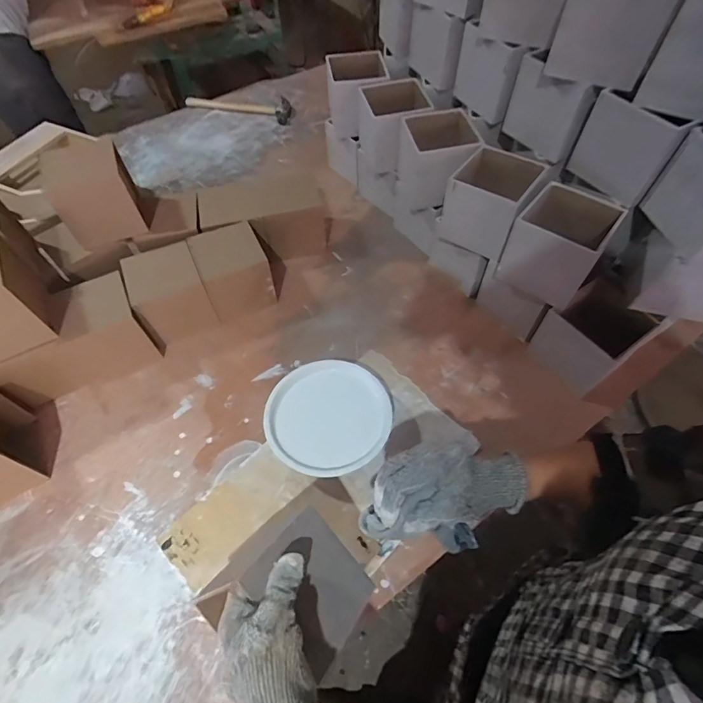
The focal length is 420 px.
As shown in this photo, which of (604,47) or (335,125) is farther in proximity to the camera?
(335,125)

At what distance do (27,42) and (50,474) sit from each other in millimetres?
1440

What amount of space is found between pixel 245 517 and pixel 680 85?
729mm

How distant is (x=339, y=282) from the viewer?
75.8cm

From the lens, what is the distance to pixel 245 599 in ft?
1.18

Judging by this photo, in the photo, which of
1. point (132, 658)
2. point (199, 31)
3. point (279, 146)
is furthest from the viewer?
point (199, 31)

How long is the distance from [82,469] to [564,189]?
0.79 meters

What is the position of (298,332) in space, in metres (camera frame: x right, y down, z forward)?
(-0.092, -0.032, 0.724)

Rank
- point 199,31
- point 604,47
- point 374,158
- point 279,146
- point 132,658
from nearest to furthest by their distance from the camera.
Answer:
point 132,658
point 604,47
point 374,158
point 279,146
point 199,31

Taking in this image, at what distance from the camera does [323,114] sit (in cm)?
110.7

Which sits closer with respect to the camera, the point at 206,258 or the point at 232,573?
the point at 232,573

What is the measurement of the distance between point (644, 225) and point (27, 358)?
0.88 metres

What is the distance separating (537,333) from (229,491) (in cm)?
51.5

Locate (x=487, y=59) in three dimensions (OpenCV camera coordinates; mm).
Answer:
(204, -438, 628)

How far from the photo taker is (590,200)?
22.59 inches

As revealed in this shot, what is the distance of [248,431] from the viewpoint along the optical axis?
63.4cm

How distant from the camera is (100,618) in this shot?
1.649 ft

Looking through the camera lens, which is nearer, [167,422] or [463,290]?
[167,422]

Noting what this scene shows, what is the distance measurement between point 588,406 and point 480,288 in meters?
0.25

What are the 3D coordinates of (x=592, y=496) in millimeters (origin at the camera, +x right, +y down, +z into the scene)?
(222, 134, 385)

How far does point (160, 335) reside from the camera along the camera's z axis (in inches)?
28.17

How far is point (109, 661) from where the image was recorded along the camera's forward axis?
0.48m

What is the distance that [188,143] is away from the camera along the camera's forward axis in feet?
3.45
